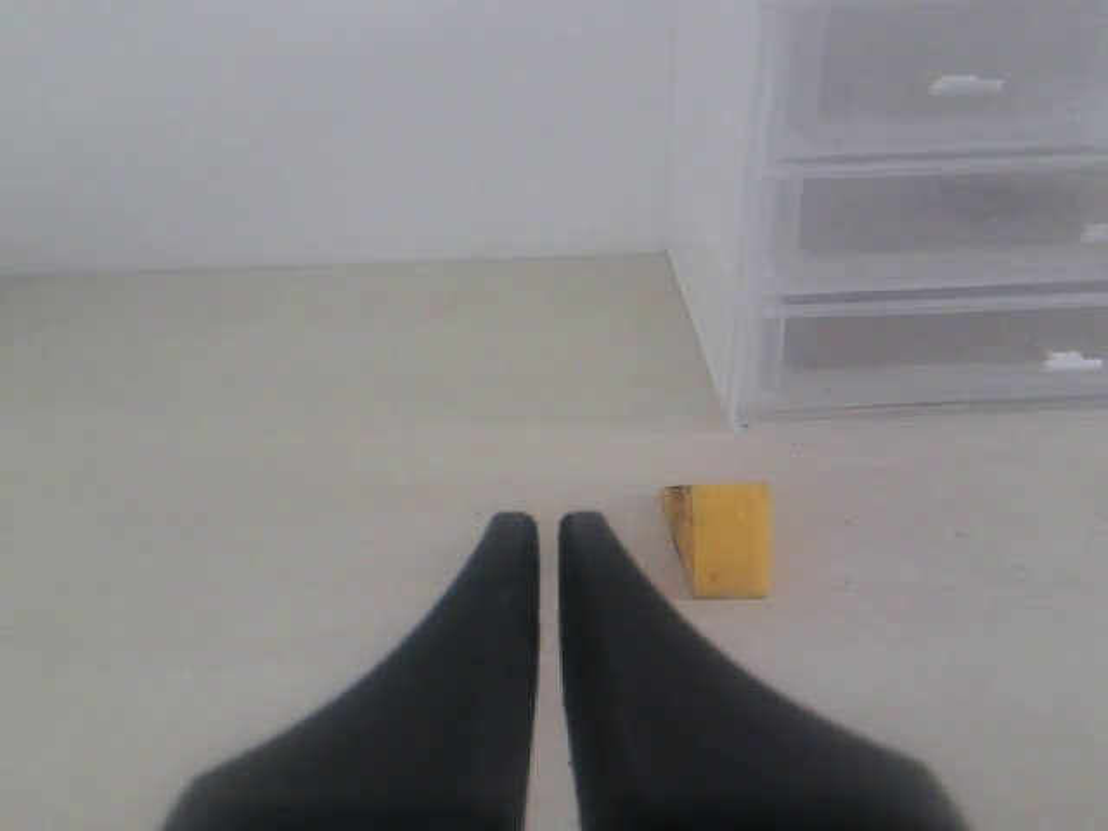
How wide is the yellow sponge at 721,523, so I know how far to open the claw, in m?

0.042m.

